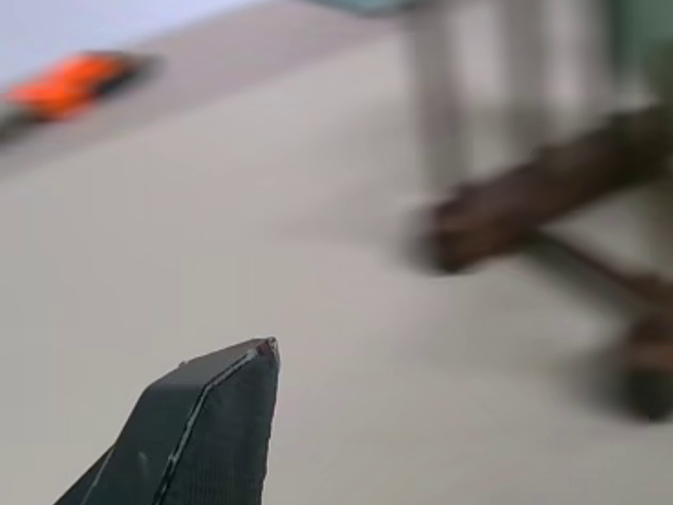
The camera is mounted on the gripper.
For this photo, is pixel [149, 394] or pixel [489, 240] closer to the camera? Pixel [149, 394].
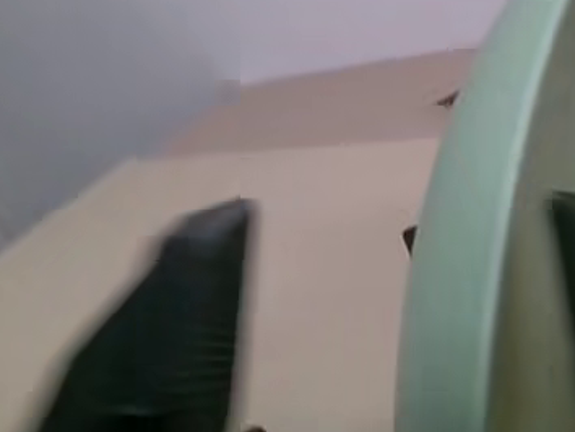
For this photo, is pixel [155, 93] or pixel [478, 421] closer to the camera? Pixel [478, 421].
